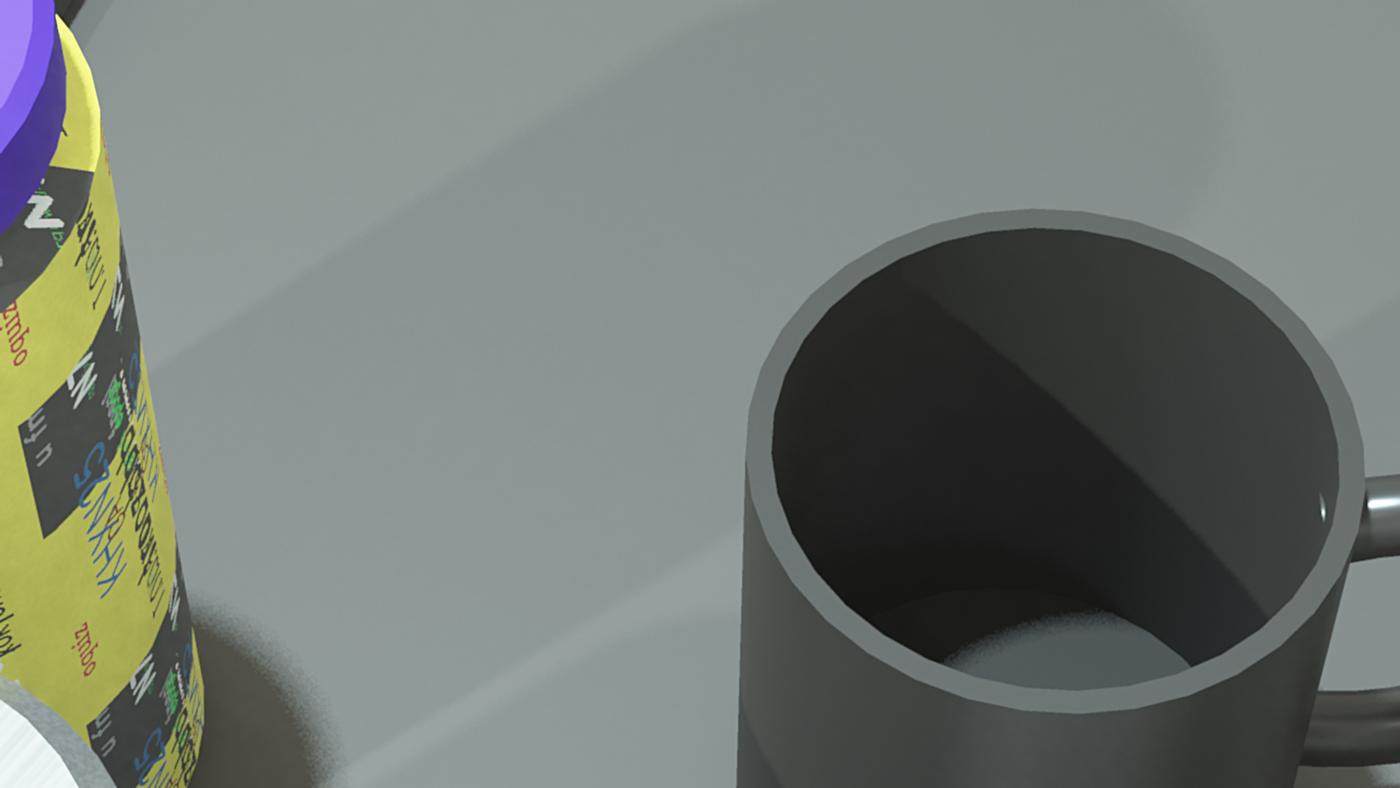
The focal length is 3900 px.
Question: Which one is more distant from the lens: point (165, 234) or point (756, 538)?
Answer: Point (165, 234).

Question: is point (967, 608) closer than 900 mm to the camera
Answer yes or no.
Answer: Yes.

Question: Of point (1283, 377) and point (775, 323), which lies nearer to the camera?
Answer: Point (1283, 377).

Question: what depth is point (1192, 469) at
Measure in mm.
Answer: About 503 mm.

